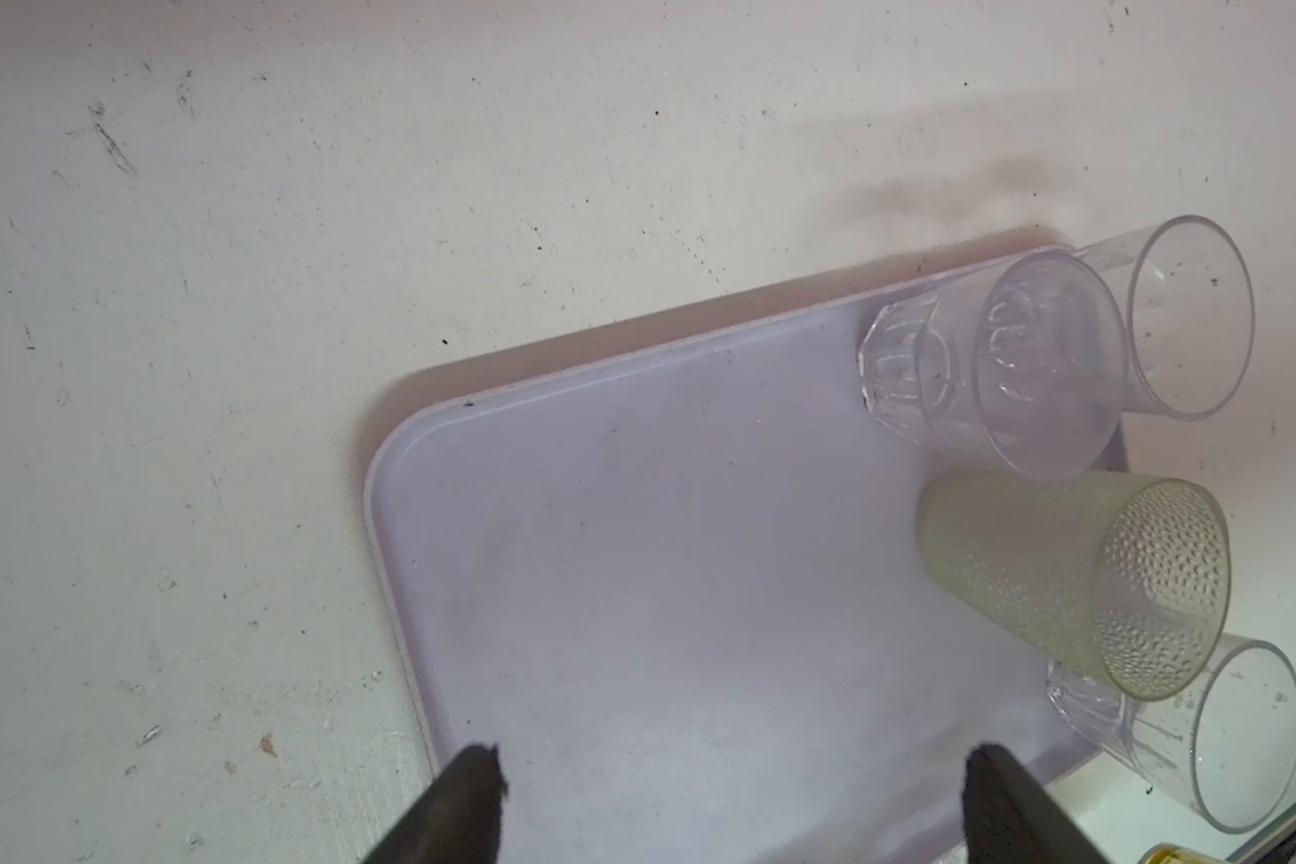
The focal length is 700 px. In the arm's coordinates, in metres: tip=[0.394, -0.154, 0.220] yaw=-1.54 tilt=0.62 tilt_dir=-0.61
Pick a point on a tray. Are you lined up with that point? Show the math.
Tray: pixel (591, 558)
Spot straight below the gripper: (522, 541)
Error right in the picture ≈ 0.028 m
Error up in the picture ≈ -0.009 m
Picture right, in the arm's axes = (cos(yaw), sin(yaw)) = (cos(-1.54), sin(-1.54)) = (0.031, -1.000)
Picture up, in the arm's axes = (-sin(yaw), cos(yaw)) = (1.000, 0.031)
Move = error right × picture right + error up × picture up = 0.028 × (0.031, -1.000) + (-0.009) × (1.000, 0.031) = (-0.008, -0.028) m
Goal = tip + move = (0.394, -0.154) + (-0.008, -0.028) = (0.386, -0.182) m
Length of the move = √((-0.008)² + (-0.028)²) = 0.029 m
Lined up (within 0.02 m)? 0.029 ≥ 0.02, so no
